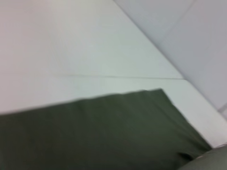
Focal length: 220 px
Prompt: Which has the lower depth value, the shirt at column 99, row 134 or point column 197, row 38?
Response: The shirt at column 99, row 134

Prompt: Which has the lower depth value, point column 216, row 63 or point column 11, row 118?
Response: Point column 11, row 118

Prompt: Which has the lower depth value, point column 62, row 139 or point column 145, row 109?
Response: Point column 62, row 139

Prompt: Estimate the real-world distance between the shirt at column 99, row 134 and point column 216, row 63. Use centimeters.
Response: 66.9 cm

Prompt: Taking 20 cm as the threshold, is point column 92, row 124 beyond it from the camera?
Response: Yes

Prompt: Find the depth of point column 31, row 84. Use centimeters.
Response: 38.0 cm

